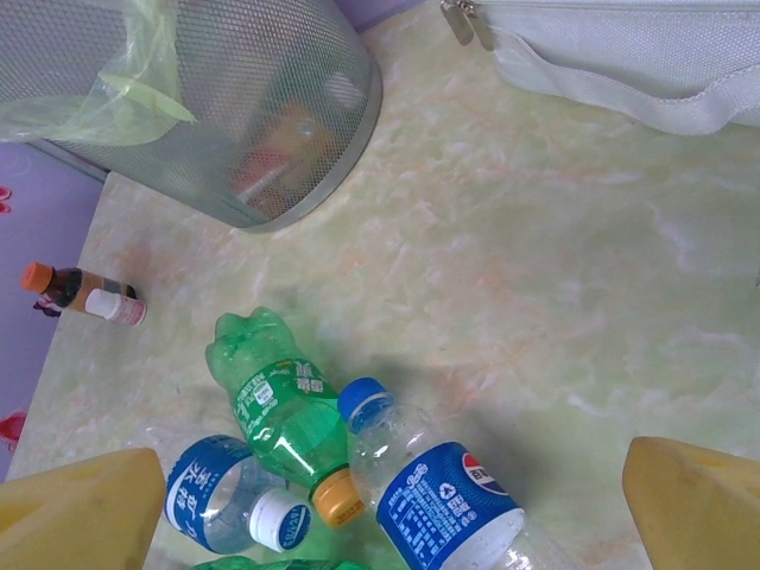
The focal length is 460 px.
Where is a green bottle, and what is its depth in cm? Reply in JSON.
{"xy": [283, 400], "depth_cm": 26.7}
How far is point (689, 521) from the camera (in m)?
0.07
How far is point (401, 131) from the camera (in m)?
0.38
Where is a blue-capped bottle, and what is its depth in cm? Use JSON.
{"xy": [444, 513], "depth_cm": 19.6}
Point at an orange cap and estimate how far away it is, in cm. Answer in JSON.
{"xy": [339, 505], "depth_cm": 24.1}
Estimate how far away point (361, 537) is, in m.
0.27
